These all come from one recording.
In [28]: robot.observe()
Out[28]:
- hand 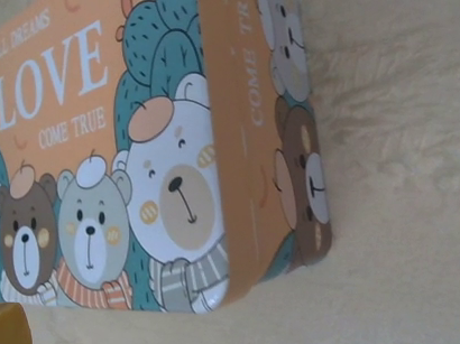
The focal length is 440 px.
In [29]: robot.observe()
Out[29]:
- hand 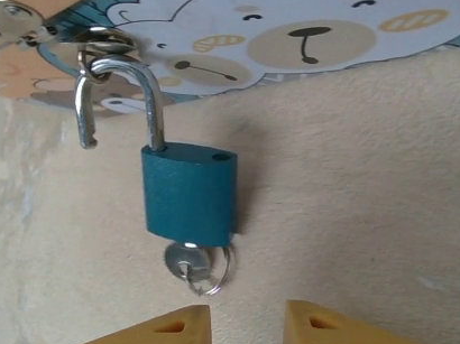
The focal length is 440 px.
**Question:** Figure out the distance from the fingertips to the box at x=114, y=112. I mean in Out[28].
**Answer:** Something like 92 mm.

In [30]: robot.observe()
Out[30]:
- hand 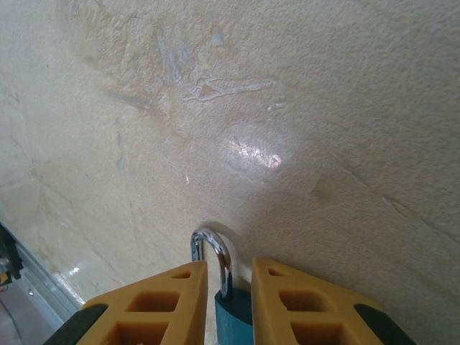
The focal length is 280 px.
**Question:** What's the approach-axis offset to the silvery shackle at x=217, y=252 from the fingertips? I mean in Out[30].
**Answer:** 7 mm forward.

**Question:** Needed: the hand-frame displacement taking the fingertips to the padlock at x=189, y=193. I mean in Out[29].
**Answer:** 16 mm to the left, 20 mm up and 25 mm forward to get there.

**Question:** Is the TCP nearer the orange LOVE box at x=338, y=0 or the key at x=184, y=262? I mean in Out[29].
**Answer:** the key

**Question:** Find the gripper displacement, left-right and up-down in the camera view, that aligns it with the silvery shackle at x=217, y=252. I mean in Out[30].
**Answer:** Shift it 6 mm to the left and 5 mm up.

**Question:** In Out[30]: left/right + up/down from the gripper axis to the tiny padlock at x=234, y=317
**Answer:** Move 0 mm to the right and 12 mm down to align with the tiny padlock at x=234, y=317.

